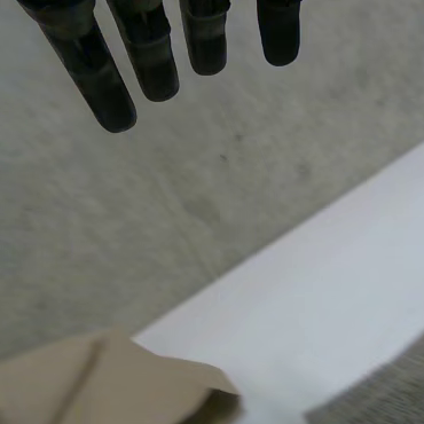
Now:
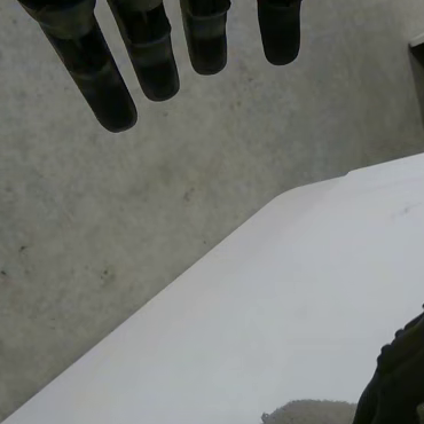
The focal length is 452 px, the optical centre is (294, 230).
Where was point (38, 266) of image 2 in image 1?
[249, 154]
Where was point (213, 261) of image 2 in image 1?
[402, 167]
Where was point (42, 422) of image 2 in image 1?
[250, 281]
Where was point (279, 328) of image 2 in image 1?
out of view
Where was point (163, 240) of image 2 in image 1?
[355, 143]
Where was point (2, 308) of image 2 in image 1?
[221, 187]
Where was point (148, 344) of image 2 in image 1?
[339, 230]
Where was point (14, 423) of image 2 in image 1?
[227, 280]
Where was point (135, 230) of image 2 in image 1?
[331, 131]
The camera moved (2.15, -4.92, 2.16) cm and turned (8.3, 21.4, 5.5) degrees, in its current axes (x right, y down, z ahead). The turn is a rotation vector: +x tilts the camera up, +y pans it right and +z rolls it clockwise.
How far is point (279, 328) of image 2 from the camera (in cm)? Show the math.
Same point in image 1: out of view, so can't triangulate
Estimated depth ≈ 45.0 cm
